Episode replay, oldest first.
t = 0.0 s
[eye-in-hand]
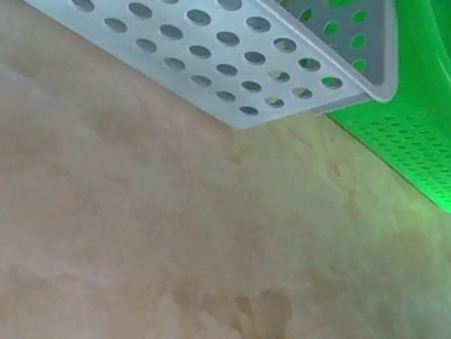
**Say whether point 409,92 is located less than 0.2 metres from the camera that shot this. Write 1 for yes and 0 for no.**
0

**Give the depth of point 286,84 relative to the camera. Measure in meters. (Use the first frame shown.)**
0.25 metres

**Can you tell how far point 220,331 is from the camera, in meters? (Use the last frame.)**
0.26 metres

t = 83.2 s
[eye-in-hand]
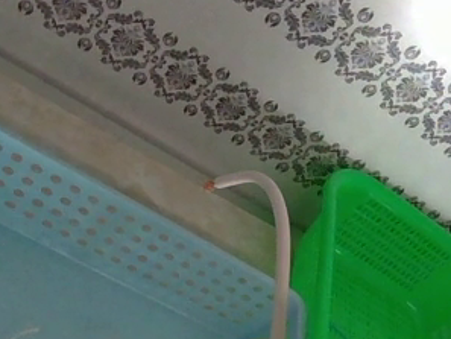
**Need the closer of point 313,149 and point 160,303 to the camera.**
point 160,303

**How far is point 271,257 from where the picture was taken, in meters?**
0.62 metres

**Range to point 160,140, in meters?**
0.63 metres

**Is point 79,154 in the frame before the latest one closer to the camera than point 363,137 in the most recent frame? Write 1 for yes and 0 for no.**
1

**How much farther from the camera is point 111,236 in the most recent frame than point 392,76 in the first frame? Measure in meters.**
0.21 metres

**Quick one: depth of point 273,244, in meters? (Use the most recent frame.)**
0.64 metres

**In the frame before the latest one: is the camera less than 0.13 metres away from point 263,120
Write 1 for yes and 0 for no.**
0

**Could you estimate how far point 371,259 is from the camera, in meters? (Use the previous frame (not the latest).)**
0.36 metres

